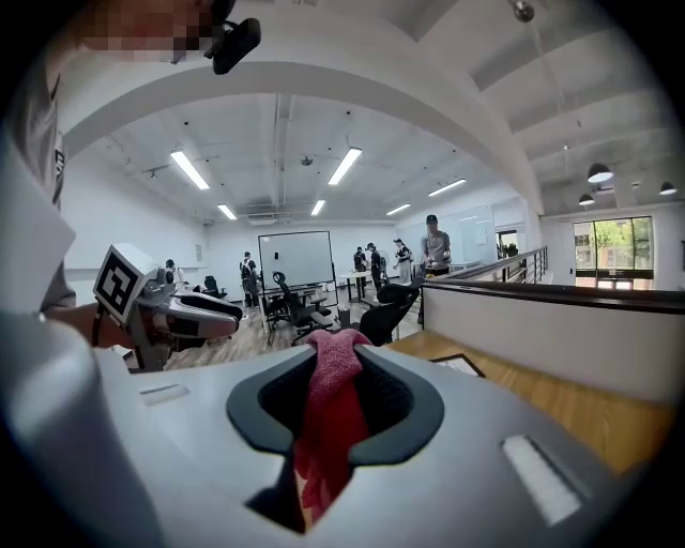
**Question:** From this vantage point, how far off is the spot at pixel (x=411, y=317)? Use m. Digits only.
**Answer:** 2.90

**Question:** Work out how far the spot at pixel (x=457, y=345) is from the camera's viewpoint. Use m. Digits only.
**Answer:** 0.58

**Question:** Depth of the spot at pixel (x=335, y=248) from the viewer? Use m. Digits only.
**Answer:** 5.95

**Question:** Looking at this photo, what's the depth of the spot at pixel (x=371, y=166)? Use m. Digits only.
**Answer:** 3.98

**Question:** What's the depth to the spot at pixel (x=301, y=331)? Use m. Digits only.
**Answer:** 2.58

